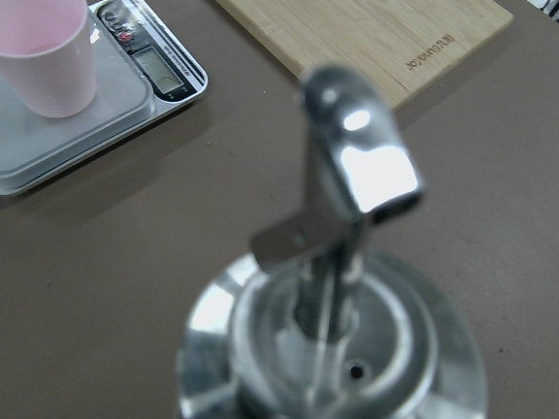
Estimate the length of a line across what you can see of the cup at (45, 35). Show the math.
True span ≈ 7.2 cm
Edges: (1, 73), (85, 3)
Apparent span = sqrt((85 - 1)^2 + (73 - 3)^2) = 109 px
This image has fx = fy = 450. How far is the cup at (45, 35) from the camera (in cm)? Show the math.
Distance from the camera = focal length * true span / apparent span = 450 * 7.2 / 109 = 29.7 cm
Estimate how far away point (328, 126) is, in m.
0.096
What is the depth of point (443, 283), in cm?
36.2
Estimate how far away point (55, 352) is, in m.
0.318
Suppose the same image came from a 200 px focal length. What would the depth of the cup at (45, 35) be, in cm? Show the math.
Distance from the camera = focal length * true span / apparent span = 200 * 7.2 / 109 = 13.2 cm
